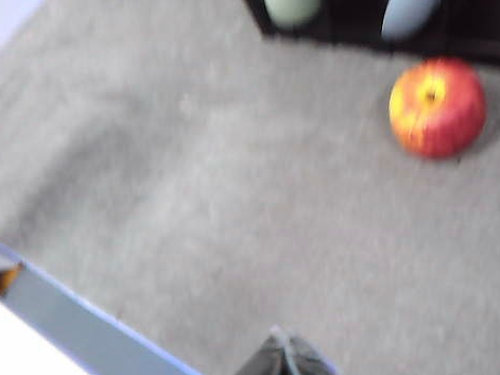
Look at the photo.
Prompt: Give the horizontal offset in the image from the fingertips to the apple at (437, 100). Use a full sentence.
Response: To line the gripper up with the apple at (437, 100), it needs to move 11.3 cm to the right.

Prompt: What distance along the pointing axis separates the jaws from the apple at (437, 100)? Use a full sentence.
Response: The apple at (437, 100) lies ahead of the gripper tips, along the gripper axis, by 25.2 cm.

